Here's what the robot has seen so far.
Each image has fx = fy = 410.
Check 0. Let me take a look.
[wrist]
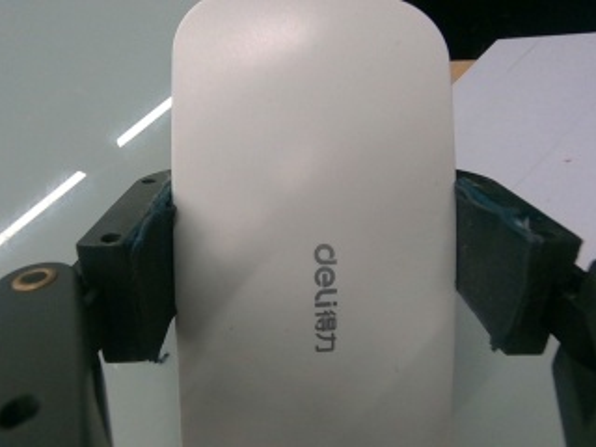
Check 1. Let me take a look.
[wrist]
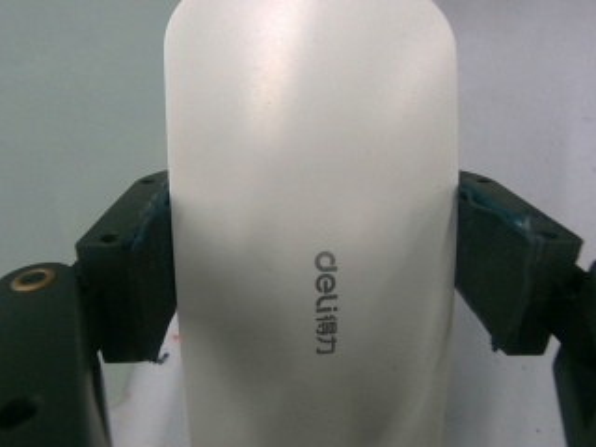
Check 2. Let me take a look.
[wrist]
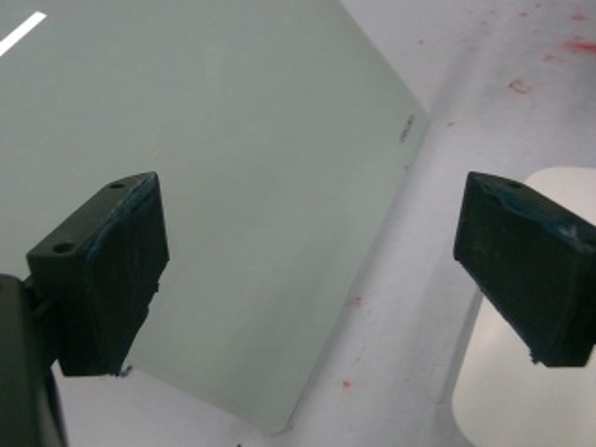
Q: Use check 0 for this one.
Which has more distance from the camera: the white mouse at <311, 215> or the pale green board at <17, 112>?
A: the pale green board
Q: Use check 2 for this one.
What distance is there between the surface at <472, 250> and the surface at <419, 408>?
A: 11.2 cm
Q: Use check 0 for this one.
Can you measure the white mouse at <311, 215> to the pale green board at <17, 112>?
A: 59.9 cm
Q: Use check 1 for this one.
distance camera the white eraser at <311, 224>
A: 9.4 cm
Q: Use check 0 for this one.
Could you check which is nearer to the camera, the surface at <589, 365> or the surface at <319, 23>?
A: the surface at <589, 365>
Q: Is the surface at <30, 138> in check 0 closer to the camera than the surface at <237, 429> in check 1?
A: no
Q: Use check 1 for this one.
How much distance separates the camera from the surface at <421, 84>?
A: 9.6 cm
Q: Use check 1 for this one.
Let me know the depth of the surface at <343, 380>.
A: 10.0 cm
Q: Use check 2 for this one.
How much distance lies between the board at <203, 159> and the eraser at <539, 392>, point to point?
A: 15.6 cm
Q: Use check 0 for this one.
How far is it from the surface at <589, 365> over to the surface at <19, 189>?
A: 63.8 cm
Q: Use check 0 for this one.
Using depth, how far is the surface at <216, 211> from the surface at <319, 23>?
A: 5.1 cm
